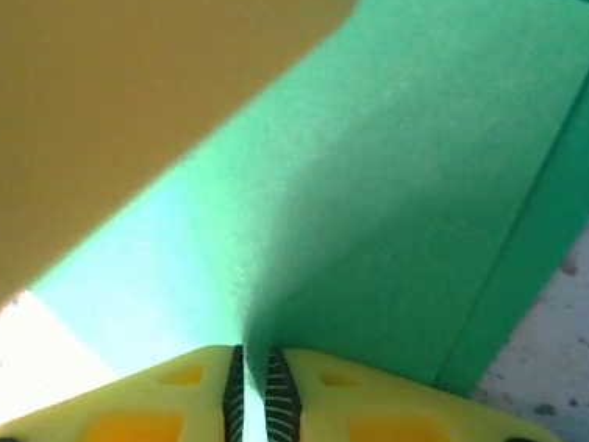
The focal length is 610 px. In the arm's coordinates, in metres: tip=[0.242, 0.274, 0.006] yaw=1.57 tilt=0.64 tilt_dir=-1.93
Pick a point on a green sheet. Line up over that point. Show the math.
Green sheet: at (338, 221)
Going straight down, the gripper lands at: (266, 370)
Error right in the image ≈ 0.012 m
Error up in the image ≈ 0.028 m
Image right, in the arm's axes = (cos(yaw), sin(yaw)) = (cos(1.57), sin(1.57)) = (0.001, 1.000)
Image up, in the arm's axes = (-sin(yaw), cos(yaw)) = (-1.000, 0.001)
Move = error right × image right + error up × image up = 0.012 × (0.001, 1.000) + 0.028 × (-1.000, 0.001) = (-0.028, 0.012) m
Goal = tip + move = (0.242, 0.274) + (-0.028, 0.012) = (0.214, 0.286) m
Distance to move = √((-0.028)² + 0.012²) = 0.030 m
Lined up before moving (within 0.02 m)? 0.030 ≥ 0.02, so no
